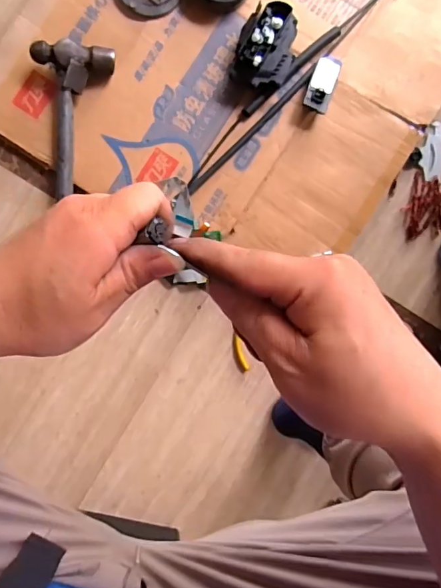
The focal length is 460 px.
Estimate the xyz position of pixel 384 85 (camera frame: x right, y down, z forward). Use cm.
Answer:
(25.7, -32.8, 72.2)

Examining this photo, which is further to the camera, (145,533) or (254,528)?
(145,533)

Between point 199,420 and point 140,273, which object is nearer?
point 140,273

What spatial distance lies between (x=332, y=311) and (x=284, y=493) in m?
0.668

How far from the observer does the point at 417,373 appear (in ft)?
0.676

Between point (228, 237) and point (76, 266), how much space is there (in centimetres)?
52.4

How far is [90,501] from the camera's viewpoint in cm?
74.9

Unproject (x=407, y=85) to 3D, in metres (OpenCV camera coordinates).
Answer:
(0.290, -0.325, 0.719)

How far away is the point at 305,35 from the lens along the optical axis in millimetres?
712

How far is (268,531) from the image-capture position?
462 mm

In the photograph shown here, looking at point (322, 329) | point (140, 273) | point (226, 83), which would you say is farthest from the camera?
point (226, 83)

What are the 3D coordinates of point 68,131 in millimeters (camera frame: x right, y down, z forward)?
(-227, -243, 667)

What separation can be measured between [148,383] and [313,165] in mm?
434

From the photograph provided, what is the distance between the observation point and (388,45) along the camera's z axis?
0.722m

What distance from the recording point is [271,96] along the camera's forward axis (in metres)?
0.713

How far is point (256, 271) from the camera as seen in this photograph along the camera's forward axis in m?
0.217

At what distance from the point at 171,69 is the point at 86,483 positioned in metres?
0.665

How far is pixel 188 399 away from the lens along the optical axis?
0.751 meters

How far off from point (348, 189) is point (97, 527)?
0.572 meters

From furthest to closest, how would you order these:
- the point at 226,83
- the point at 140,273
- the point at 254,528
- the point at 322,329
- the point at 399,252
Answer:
the point at 399,252 > the point at 226,83 > the point at 254,528 > the point at 140,273 > the point at 322,329

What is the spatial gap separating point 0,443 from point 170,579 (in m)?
0.420

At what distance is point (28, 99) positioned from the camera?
2.224 ft
